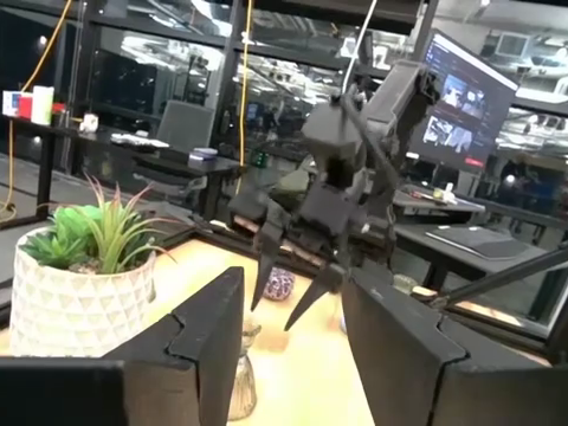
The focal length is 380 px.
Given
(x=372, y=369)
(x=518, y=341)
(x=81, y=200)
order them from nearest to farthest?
(x=372, y=369) → (x=518, y=341) → (x=81, y=200)

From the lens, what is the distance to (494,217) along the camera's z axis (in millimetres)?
3604

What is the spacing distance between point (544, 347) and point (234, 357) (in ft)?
2.747

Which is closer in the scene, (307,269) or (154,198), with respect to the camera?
(307,269)

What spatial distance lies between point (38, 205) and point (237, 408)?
3106 millimetres

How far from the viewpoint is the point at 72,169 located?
3.920 m

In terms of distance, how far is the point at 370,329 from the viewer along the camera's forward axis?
86mm

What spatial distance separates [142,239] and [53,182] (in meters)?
3.984

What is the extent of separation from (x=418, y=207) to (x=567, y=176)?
9.565 ft

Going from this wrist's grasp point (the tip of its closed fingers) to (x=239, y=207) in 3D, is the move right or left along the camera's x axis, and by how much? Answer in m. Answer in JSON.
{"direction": "left", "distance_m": 0.050}

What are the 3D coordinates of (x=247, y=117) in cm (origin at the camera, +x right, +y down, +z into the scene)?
(-35.7, -92.4, 371.2)

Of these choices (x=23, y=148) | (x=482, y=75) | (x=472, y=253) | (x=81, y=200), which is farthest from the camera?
(x=23, y=148)

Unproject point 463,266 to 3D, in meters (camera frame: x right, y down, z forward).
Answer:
(0.485, 0.147, 1.073)

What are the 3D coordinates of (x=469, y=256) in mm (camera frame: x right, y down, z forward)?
(505, 119, 1084)

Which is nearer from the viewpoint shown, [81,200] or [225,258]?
[225,258]

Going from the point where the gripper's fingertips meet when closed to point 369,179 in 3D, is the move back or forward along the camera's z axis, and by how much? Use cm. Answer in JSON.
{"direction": "forward", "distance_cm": 29.5}

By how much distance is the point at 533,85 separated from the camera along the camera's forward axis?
3534mm

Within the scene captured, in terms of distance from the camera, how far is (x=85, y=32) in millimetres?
3589

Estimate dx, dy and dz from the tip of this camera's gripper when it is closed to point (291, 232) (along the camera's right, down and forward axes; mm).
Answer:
(5, 0, 295)

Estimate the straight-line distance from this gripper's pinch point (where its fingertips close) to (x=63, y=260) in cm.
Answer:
31.1

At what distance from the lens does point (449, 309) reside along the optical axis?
0.779 m

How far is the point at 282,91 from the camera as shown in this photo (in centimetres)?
365.0

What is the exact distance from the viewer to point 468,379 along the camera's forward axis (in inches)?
2.16

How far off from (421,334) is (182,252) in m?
0.736

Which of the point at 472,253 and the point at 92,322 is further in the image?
the point at 472,253

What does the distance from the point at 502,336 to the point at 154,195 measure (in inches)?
128.86

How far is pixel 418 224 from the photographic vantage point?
1.311 metres
